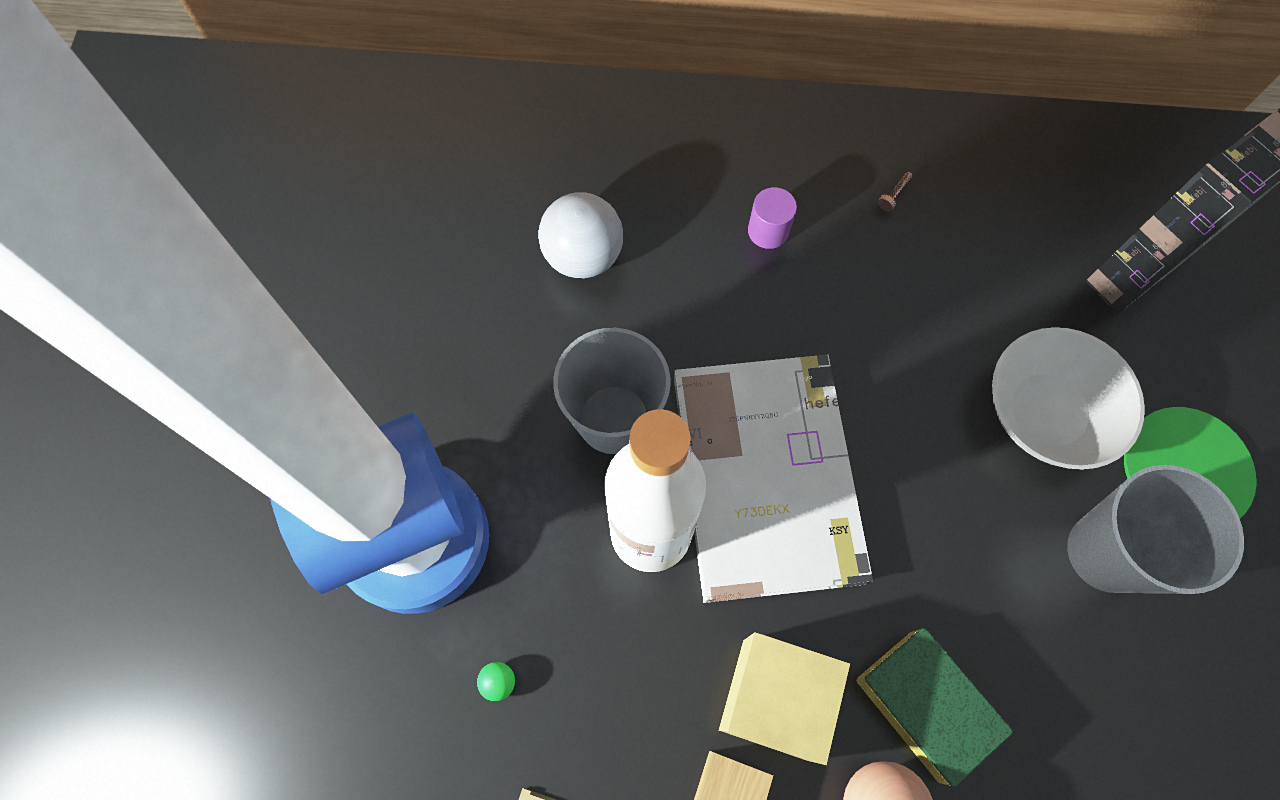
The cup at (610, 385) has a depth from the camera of 68.6 cm.
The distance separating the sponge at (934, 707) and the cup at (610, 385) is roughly 32.1 cm.
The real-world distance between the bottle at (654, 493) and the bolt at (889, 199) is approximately 39.0 cm.
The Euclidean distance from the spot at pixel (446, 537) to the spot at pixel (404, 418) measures 7.5 cm.
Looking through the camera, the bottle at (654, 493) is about 47.9 cm away.
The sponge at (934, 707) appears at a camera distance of 58.6 cm.
